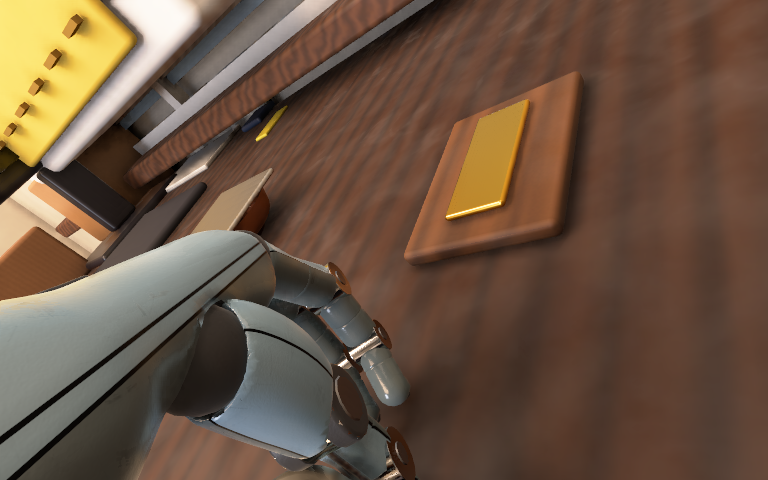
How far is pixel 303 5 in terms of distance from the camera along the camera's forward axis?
0.783m

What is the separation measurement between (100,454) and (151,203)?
118.2cm

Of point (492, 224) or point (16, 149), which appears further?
point (16, 149)

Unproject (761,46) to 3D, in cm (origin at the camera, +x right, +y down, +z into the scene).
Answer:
(18.8, -9.7, 23.7)

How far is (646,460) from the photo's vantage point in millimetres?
150

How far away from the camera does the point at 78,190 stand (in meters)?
1.083

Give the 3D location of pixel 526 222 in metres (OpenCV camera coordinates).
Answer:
(0.073, -0.009, 0.242)

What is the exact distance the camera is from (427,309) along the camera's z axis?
26.4 centimetres

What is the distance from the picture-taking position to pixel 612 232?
21.8 centimetres

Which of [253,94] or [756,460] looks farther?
[253,94]

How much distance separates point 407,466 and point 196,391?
8.5 centimetres

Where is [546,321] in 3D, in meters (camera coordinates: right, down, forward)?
(0.072, 0.036, 0.209)

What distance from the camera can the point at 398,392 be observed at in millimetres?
203

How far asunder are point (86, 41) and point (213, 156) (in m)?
0.386

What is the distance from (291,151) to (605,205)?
1.706 feet

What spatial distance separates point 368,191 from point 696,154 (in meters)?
0.256

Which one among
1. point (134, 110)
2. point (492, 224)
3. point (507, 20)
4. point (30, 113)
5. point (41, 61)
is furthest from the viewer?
point (134, 110)

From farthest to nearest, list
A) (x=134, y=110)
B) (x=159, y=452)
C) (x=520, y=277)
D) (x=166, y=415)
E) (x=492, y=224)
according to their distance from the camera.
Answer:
(x=134, y=110) → (x=166, y=415) → (x=159, y=452) → (x=492, y=224) → (x=520, y=277)

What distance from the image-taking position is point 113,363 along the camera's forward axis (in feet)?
0.227

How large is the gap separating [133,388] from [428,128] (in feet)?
1.266

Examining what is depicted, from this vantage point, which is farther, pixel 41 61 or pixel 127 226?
pixel 127 226

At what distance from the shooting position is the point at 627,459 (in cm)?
15.3

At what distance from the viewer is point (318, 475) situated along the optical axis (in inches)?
5.29
